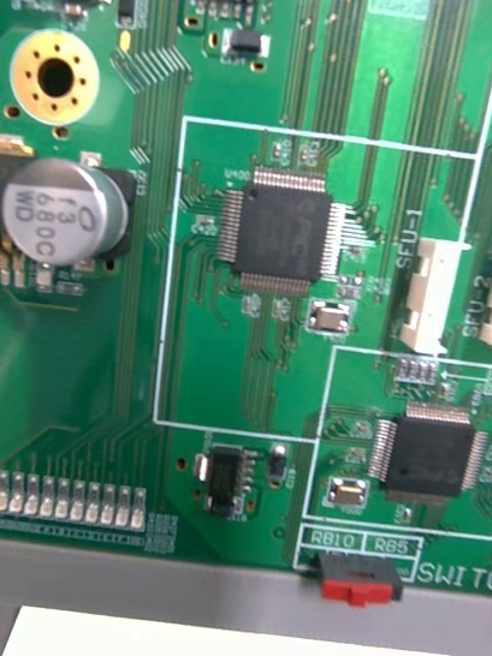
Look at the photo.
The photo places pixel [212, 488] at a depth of 6 centimeters.
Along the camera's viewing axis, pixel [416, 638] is 7 centimeters out.
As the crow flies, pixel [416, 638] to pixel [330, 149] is 7 centimeters.
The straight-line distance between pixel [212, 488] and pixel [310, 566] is 2 centimeters.
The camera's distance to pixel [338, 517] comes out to 6 centimeters.
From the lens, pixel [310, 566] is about 6 centimeters away.
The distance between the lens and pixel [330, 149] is 5 centimeters.
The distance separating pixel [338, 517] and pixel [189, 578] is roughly 2 centimeters.
